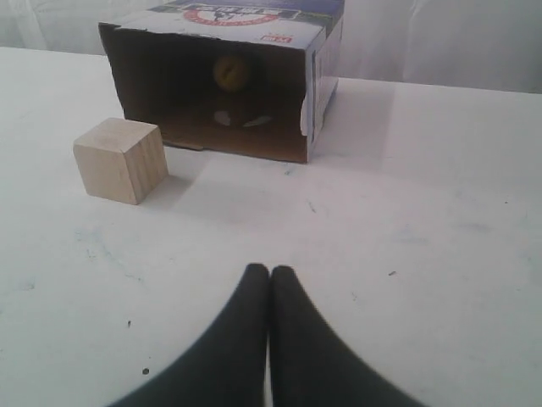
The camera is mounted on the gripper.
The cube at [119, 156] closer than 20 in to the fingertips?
Yes
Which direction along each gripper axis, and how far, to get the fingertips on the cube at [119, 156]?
5.4 in left, 1.5 in down, 10.9 in forward
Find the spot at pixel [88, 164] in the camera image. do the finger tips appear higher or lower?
Lower
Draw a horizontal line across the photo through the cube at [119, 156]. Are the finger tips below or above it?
Below
